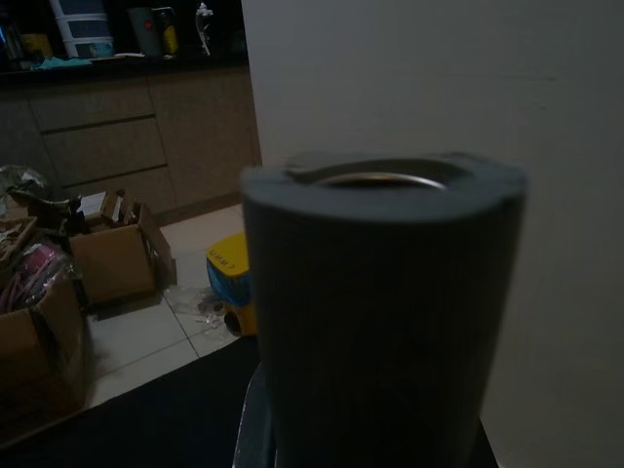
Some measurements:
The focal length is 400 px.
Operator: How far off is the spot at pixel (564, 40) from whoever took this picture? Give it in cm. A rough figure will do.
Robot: 45 cm, roughly.
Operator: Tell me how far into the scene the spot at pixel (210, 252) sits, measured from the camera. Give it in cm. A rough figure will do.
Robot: I'd say 119 cm.
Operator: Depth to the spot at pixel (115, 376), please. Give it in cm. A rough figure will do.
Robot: That's 112 cm.
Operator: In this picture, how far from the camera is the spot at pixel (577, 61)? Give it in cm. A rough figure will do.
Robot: It's about 45 cm away.
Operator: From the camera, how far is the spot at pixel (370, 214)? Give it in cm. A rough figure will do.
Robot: 7 cm, roughly.
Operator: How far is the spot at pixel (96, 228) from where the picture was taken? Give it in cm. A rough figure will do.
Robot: About 132 cm.
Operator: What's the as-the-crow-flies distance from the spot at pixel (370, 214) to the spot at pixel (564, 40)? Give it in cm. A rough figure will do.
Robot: roughly 52 cm
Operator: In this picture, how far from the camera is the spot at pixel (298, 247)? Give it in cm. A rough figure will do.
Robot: The spot at pixel (298, 247) sits about 7 cm away.
